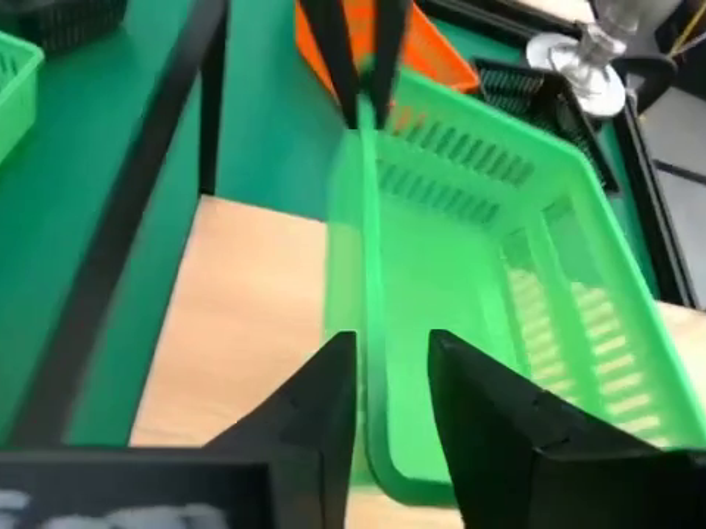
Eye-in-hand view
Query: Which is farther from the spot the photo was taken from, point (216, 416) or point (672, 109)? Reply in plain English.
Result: Point (672, 109) is further.
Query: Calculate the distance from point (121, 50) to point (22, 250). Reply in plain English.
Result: My estimate is 19.4cm.
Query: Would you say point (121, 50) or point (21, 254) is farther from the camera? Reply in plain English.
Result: Point (121, 50) sits farther back.
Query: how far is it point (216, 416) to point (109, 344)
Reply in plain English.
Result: Around 8.6cm, point to point.
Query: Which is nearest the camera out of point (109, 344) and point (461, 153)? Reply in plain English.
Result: Point (461, 153) is closer to the camera.
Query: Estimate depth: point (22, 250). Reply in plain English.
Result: 28.4cm from the camera.
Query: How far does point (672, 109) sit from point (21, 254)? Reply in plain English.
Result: About 272.2cm, straight-line.
